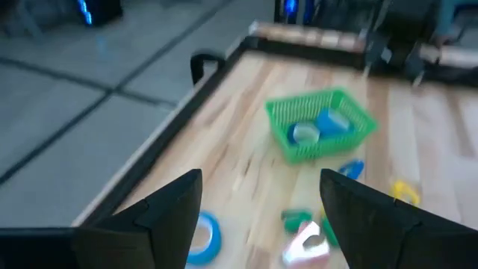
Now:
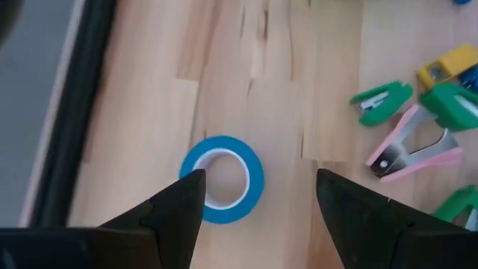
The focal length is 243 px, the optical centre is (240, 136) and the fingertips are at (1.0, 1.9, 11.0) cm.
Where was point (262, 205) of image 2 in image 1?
[215, 263]
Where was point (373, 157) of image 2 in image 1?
[285, 249]
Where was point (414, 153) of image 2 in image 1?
[307, 251]
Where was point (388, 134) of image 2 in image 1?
[295, 238]
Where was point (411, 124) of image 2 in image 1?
[308, 233]
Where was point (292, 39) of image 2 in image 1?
[258, 178]
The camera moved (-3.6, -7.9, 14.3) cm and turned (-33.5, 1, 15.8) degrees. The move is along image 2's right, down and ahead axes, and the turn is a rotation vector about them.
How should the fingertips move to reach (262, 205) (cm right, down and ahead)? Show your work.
Same point in image 1: (215, 263)
Lens distortion: small
Without the rotation = (215, 263) rotated by (33.5, -1, -15.8) degrees = (227, 115)
Shift in y = 115 − 205 = -90 px
Pixels from centre = 115 − 136 = -21 px
Depth = (focal length × move down − pixels from centre × move ahead) / shift = (243 × (-7.9) − (-21) × 14.3) / (-90) = (-1919.7 − (-300.3)) / (-90) = -1619.4 / (-90) = 18.0 cm
Right of the camera = (x − centre x) × depth / focal length = (262 − 240) × 18.0 / 243 = 1.6 cm
Down from the camera = (y − centre y) × depth / focal length = (205 − 136) × 18.0 / 243 = 5.1 cm
Offset = (right, down, depth) − fingertips = (1.6, 5.1, 18.0) − (1.0, 1.9, 11.0) = (0.6, 3.2, 7.0) cm
Is that point where the fingertips would close? no
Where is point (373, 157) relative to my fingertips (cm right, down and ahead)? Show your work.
Same point in image 1: (285, 249)
Lens distortion: small
Without the rotation = (285, 249) rotated by (33.5, -1, -15.8) degrees = (285, 86)
Shift in x = 285 − 373 = -88 px
Pixels from centre = 285 − 240 = 45 px
Depth = (focal length × move right − pixels from centre × move ahead) / shift = (243 × (-3.6) − 45 × 14.3) / (-88) = (-874.8 − 643.5) / (-88) = -1518.3 / (-88) = 17.3 cm
Right of the camera = (x − centre x) × depth / focal length = (373 − 240) × 17.3 / 243 = 9.5 cm
Down from the camera = (y − centre y) × depth / focal length = (157 − 136) × 17.3 / 243 = 1.5 cm
Offset = (right, down, depth) − fingertips = (9.5, 1.5, 17.3) − (1.0, 1.9, 11.0) = (8.5, -0.4, 6.3) cm
Is that point where the fingertips would close? no
